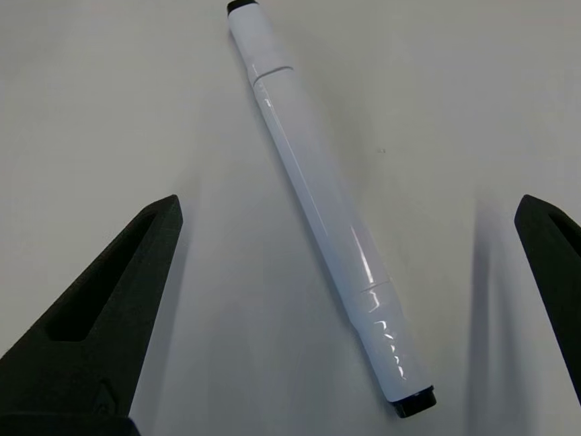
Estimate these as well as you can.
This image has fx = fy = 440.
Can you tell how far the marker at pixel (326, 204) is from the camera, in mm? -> 142 millimeters
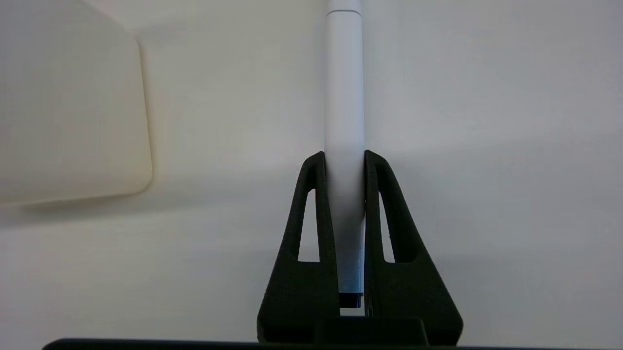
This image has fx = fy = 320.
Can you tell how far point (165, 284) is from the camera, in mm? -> 193 millimeters
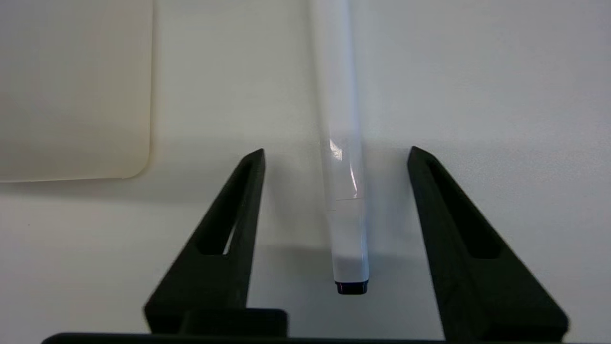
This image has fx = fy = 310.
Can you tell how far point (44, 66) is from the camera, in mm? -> 183 millimeters
